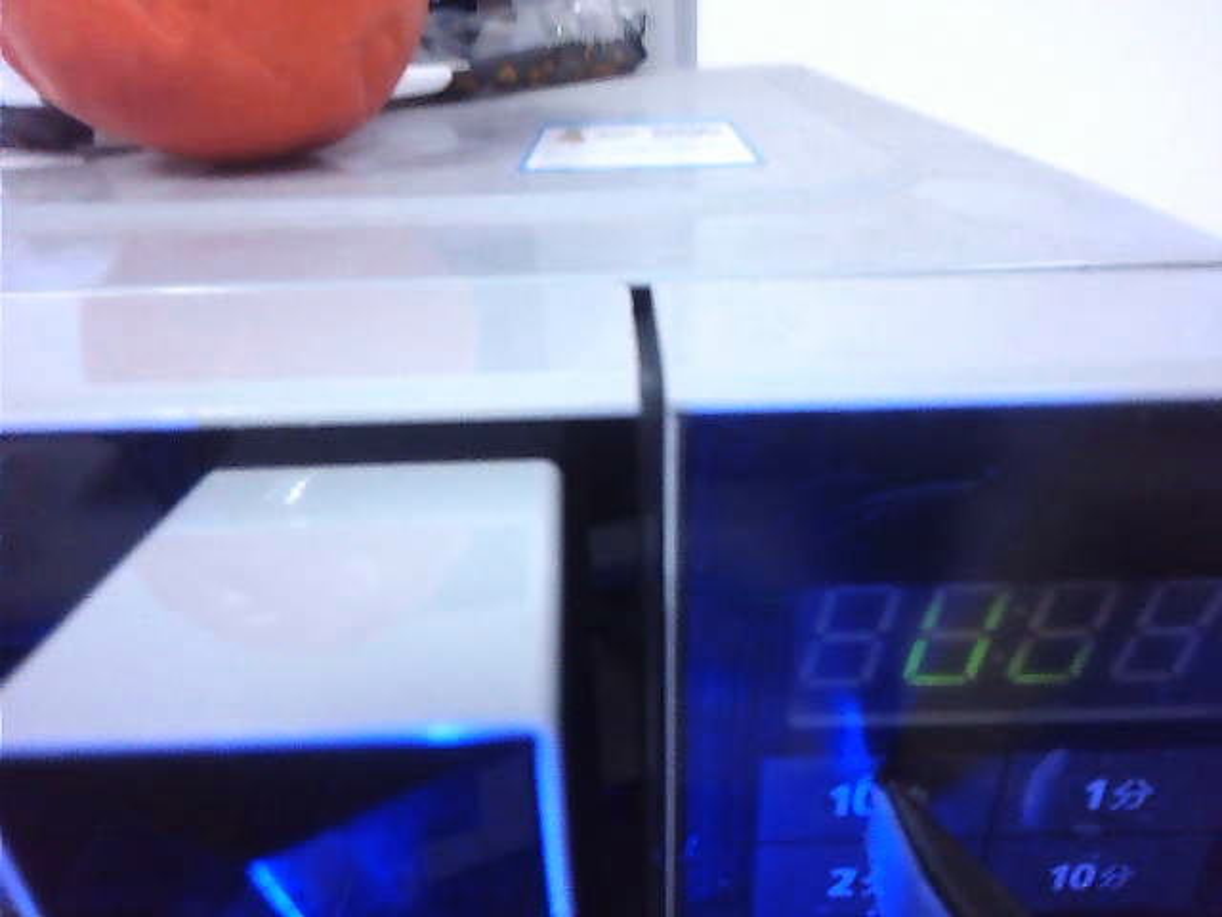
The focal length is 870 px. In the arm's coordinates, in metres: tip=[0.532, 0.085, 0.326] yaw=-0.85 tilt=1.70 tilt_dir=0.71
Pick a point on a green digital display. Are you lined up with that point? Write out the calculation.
Green digital display: pixel (1003, 640)
Going straight down, the gripper lands at: (540, 793)
Gap right in the picture ≈ 0.049 m
Gap up in the picture ≈ 0.002 m
Picture right, in the arm's axes = (cos(yaw), sin(yaw)) = (cos(-0.85), sin(-0.85)) = (0.660, -0.751)
Picture up, in the arm's axes = (-sin(yaw), cos(yaw)) = (0.751, 0.660)
Move = gap right × picture right + gap up × picture up = 0.049 × (0.660, -0.751) + 0.002 × (0.751, 0.660) = (0.034, -0.035) m
New position = tip + move = (0.532, 0.085) + (0.034, -0.035) = (0.566, 0.050) m
Distance to move = √(0.034² + (-0.035)²) = 0.049 m
Lined up (within 0.02 m)? 0.049 ≥ 0.02, so no
